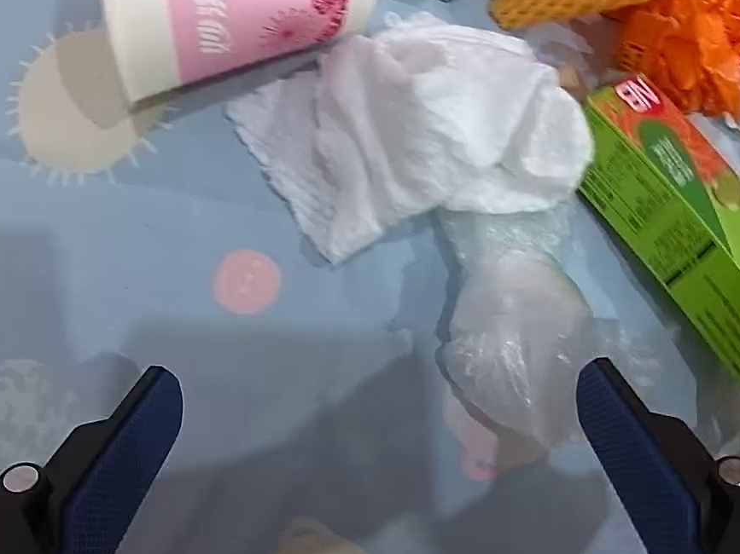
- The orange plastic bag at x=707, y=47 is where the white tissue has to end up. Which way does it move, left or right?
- right
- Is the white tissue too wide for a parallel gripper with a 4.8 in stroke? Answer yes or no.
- no
